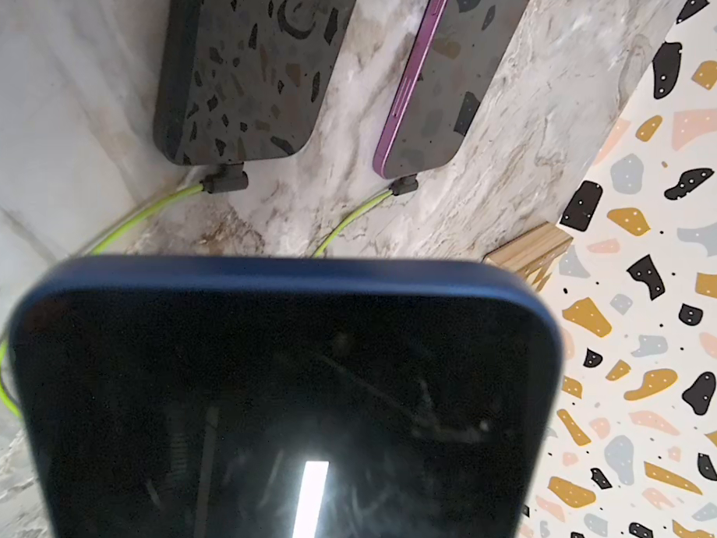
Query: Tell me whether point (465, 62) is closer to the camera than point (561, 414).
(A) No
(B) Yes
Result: (B) Yes
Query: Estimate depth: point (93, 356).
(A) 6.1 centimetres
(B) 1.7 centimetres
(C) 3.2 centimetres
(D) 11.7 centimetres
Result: (A) 6.1 centimetres
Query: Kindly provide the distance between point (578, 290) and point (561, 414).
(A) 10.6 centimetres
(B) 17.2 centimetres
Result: (B) 17.2 centimetres
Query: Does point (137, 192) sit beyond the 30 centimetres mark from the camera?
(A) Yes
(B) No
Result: (B) No
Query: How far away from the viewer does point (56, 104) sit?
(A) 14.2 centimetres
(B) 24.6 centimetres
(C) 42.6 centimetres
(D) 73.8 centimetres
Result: (A) 14.2 centimetres
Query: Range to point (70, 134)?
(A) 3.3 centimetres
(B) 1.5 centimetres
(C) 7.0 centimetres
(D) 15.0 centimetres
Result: (D) 15.0 centimetres
